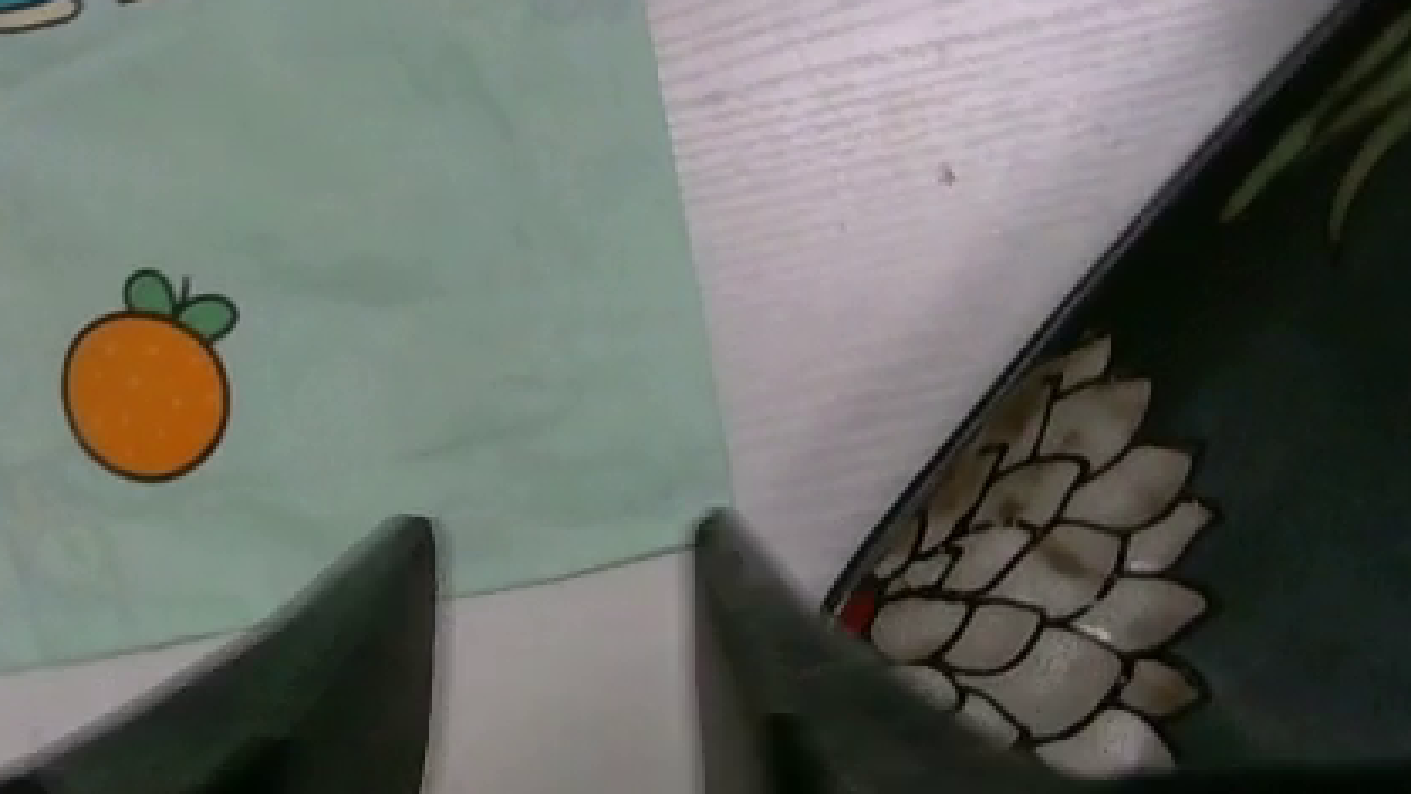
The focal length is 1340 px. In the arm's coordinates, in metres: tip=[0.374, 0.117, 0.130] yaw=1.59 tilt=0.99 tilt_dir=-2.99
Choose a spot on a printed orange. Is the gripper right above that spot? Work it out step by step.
Printed orange: pixel (143, 369)
Where the gripper would land: (690, 531)
Offset right in the image ≈ -0.107 m
Offset up in the image ≈ 0.033 m
Image right, in the arm's axes = (cos(yaw), sin(yaw)) = (cos(1.59), sin(1.59)) = (-0.019, 1.000)
Image up, in the arm's axes = (-sin(yaw), cos(yaw)) = (-1.000, -0.019)
Move = offset right × image right + offset up × image up = -0.107 × (-0.019, 1.000) + 0.033 × (-1.000, -0.019) = (-0.031, -0.108) m
Goal = tip + move = (0.374, 0.117) + (-0.031, -0.108) = (0.343, 0.009) m
Distance to move = √((-0.031)² + (-0.108)²) = 0.112 m
Lined up (within 0.02 m)? 0.112 ≥ 0.02, so no
